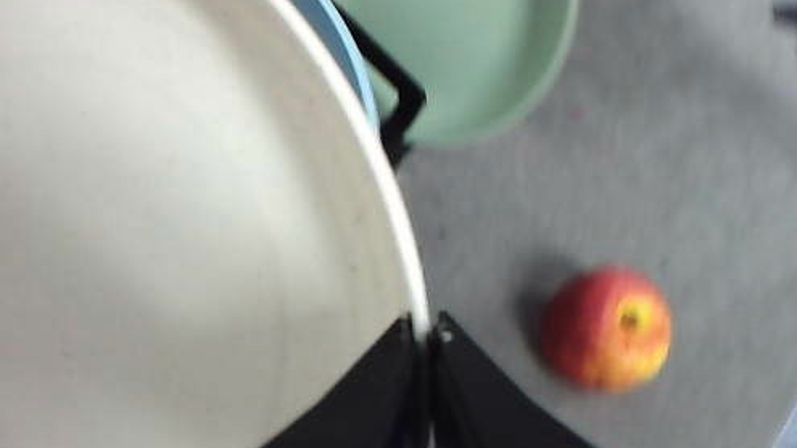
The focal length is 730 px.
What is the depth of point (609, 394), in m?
0.468
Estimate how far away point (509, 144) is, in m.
0.535
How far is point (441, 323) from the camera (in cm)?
12.5
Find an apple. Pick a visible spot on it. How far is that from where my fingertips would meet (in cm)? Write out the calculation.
Where the fingertips would meet: at (424, 337), depth ~ 13.3 cm
Apple: at (606, 327), depth ~ 41.7 cm
Forward = object depth - fingertip depth = 41.7 - 13.3 = 28.4 cm
Right of the fingertips ~ 10.3 cm
Down from the fingertips ~ 5.2 cm
Straight-line distance = sqrt(forward**2 + right**2 + down**2) = sqrt(28.4**2 + 10.3**2 + 5.2**2) = 30.7 cm
